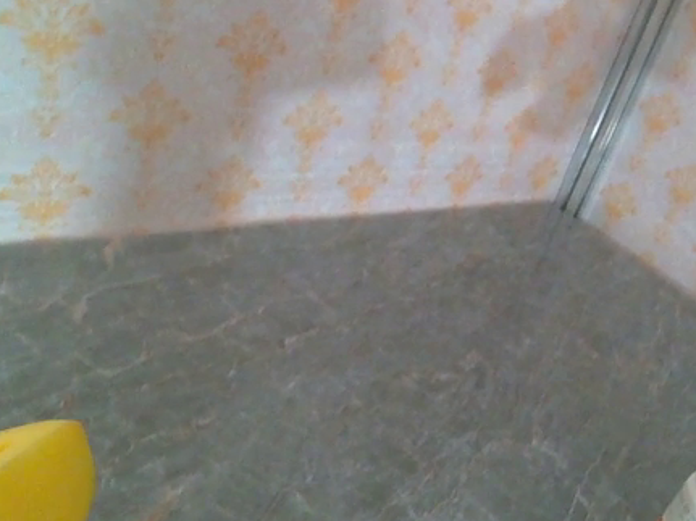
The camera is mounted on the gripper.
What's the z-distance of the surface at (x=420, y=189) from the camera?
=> 69.0 cm
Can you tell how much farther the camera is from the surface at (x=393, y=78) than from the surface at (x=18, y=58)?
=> 16.9 cm
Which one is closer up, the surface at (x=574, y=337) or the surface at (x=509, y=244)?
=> the surface at (x=574, y=337)
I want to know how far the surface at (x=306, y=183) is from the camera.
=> 60.1 cm
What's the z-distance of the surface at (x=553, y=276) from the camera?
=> 64.2 cm
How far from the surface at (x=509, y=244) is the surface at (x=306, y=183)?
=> 23.6 cm
